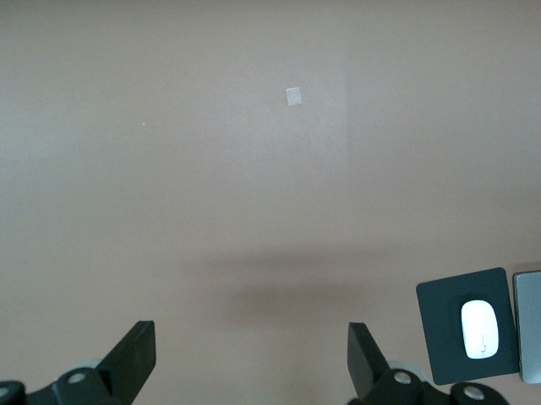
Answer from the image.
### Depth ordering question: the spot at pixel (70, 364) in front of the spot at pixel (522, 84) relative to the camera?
no

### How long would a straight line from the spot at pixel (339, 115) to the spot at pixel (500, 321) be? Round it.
approximately 0.48 m

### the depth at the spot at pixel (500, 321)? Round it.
approximately 0.60 m

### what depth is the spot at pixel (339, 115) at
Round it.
approximately 0.58 m

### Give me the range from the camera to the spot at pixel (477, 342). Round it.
approximately 0.59 m

